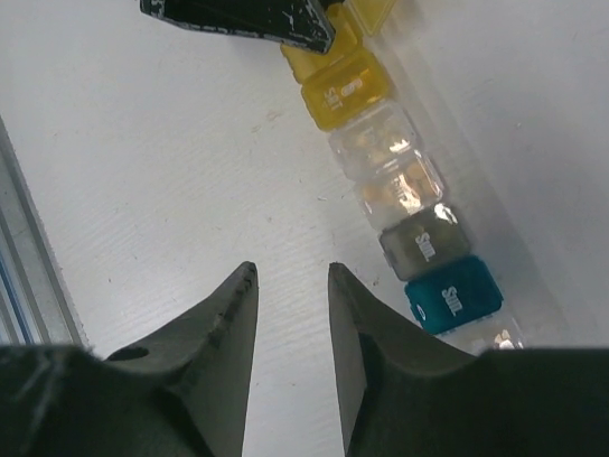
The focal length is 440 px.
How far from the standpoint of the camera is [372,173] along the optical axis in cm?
24.0

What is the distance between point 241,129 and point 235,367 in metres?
0.193

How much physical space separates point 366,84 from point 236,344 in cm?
16.1

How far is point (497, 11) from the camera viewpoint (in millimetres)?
216

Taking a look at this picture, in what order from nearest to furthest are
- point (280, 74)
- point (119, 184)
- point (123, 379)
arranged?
point (123, 379), point (280, 74), point (119, 184)

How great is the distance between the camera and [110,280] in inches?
12.06

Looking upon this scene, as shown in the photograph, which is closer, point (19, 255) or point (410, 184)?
point (410, 184)

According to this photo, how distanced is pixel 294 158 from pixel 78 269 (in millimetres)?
185

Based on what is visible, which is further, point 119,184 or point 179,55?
point 119,184

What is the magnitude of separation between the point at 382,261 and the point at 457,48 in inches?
4.64

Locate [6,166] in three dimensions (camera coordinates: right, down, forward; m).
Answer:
(-0.239, -0.050, 0.340)

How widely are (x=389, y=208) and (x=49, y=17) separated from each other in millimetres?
288

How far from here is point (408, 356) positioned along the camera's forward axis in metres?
0.073

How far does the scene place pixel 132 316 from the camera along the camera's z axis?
30.1cm

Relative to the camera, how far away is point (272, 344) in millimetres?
266

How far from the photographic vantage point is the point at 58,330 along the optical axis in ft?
1.081

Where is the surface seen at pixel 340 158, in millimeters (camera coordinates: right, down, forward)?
(20, -39, 246)

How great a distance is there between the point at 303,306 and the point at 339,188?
0.072 m

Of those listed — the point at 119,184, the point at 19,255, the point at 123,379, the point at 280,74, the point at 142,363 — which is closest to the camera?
the point at 123,379

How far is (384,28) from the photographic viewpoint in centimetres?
23.5

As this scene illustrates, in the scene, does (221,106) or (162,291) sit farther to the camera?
(162,291)

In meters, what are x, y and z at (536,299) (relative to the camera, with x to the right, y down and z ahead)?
(0.115, 0.035, 0.216)

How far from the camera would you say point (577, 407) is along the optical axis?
0.033 metres
